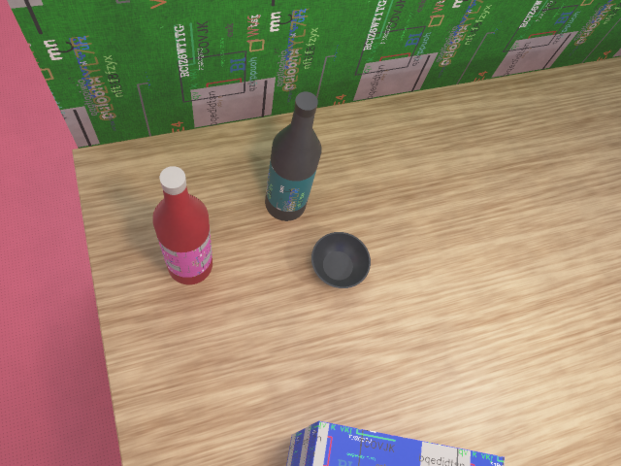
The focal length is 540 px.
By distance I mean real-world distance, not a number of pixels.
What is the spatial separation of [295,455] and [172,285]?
345mm

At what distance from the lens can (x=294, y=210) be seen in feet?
3.055

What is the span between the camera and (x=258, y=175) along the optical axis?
998 mm

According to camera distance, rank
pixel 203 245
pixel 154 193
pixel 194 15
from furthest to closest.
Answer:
1. pixel 154 193
2. pixel 194 15
3. pixel 203 245

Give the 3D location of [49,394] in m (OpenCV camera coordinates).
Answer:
(-0.714, 0.443, 1.469)

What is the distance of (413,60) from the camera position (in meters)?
1.185

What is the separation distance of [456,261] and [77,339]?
111.6 centimetres

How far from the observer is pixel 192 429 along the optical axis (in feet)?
2.661

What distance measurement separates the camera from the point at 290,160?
2.591 ft

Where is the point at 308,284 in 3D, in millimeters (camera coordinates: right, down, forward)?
(-4, 90, 927)

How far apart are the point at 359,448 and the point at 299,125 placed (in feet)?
1.369

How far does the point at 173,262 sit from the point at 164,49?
390 millimetres

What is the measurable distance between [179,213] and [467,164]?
0.624 m

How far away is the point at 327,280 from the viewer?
36.28 inches

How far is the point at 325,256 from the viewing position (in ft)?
3.108

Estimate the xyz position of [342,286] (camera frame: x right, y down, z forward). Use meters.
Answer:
(0.053, 0.090, 0.897)

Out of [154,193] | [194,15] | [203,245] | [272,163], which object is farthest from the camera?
[154,193]

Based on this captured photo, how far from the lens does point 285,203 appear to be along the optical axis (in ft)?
2.964

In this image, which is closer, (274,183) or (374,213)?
(274,183)

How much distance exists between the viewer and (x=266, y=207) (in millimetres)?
970

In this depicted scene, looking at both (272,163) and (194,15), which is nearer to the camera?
(272,163)

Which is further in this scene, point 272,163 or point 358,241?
point 358,241

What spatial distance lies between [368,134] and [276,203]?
27.2cm
